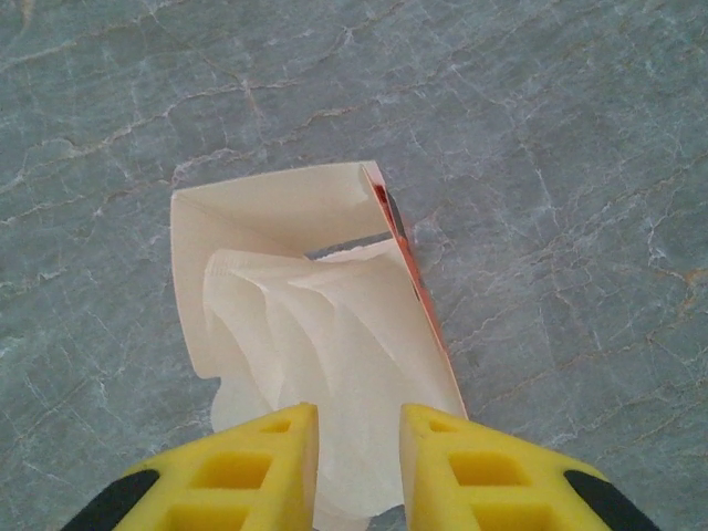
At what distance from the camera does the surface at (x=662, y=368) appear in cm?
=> 21.6cm
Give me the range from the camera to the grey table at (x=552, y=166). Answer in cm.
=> 23.7cm
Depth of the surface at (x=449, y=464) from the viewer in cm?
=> 6.7cm
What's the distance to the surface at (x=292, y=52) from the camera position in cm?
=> 25.6cm
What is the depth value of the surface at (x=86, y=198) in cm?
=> 24.8cm
